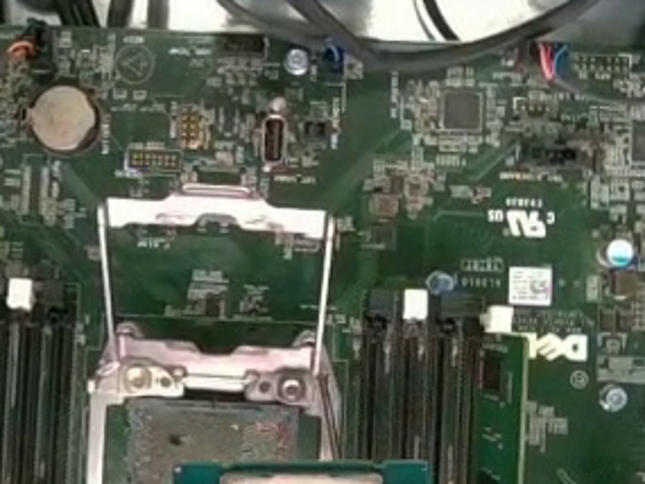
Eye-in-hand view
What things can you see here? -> I can see a green circuit board with a round coin battery, a metal socket frame, memory slots, a green-edged chip at the bottom, and some cables along the top.
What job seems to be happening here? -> Installing or removing a computer processor
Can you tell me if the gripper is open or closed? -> I can't tell, because the gripper's fingers aren't clearly visible in this photo.
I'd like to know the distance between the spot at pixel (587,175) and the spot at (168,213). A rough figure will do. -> 5 inches
